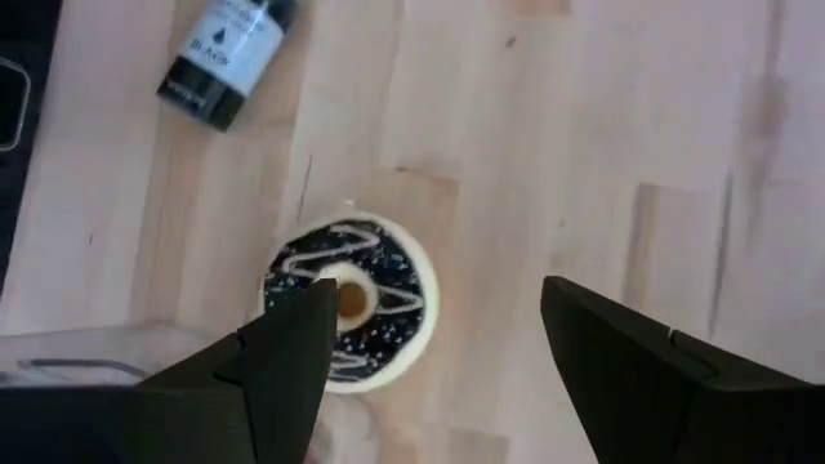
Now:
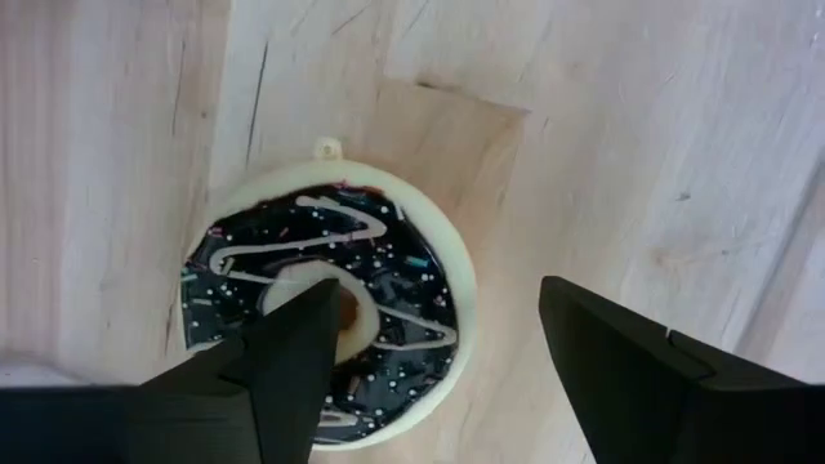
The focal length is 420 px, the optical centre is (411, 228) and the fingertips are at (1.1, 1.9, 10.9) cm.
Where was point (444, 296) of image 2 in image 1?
[414, 277]
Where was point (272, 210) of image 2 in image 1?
[317, 234]
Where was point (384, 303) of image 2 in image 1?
[381, 283]
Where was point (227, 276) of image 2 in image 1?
[291, 274]
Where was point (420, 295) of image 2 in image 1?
[400, 277]
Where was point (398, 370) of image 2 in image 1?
[391, 326]
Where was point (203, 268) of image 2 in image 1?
[278, 269]
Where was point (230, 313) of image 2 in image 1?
[292, 295]
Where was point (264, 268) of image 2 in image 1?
[313, 267]
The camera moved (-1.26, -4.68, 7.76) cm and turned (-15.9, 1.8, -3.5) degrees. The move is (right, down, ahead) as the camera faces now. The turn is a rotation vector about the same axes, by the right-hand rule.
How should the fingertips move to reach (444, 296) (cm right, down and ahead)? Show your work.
Match in image 1: (414, 277)
Lens distortion: small
With the camera's turn undone = (414, 277) rotated by (15.9, -1.8, 3.5) degrees = (401, 159)
Disparity in y = 159 − 296 = -137 px
Pixels from centre = 159 − 228 = -69 px
Depth = (focal length × move down − pixels from centre × move ahead) / disparity = (420 × (-4.68) − (-69) × 7.76) / (-137) = (-1965.6 − (-535.44)) / (-137) = -1430.16 / (-137) = 10.4 cm
Right of the camera = (x − centre x) × depth / focal length = (444 − 411) × 10.4 / 420 = 0.8 cm
Down from the camera = (y − centre y) × depth / focal length = (296 − 228) × 10.4 / 420 = 1.7 cm
Offset = (right, down, depth) − fingertips = (0.8, 1.7, 10.4) − (1.1, 1.9, 10.9) = (-0.3, -0.2, -0.5) cm
Between the fingers? yes
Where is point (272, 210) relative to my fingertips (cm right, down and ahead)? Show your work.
Match in image 1: (317, 234)
Lens distortion: small
With the camera's turn undone = (317, 234) rotated by (15.9, -1.8, 3.5) degrees = (303, 108)
Disparity in y = 108 − 210 = -102 px
Pixels from centre = 108 − 228 = -120 px
Depth = (focal length × move down − pixels from centre × move ahead) / disparity = (420 × (-4.68) − (-120) × 7.76) / (-102) = (-1965.6 − (-931.2)) / (-102) = -1034.4 / (-102) = 10.1 cm
Right of the camera = (x − centre x) × depth / focal length = (272 − 411) × 10.1 / 420 = -3.3 cm
Down from the camera = (y − centre y) × depth / focal length = (210 − 228) × 10.1 / 420 = -0.4 cm
Offset = (right, down, depth) − fingertips = (-3.3, -0.4, 10.1) − (1.1, 1.9, 10.9) = (-4.4, -2.3, -0.8) cm
Between the fingers? no
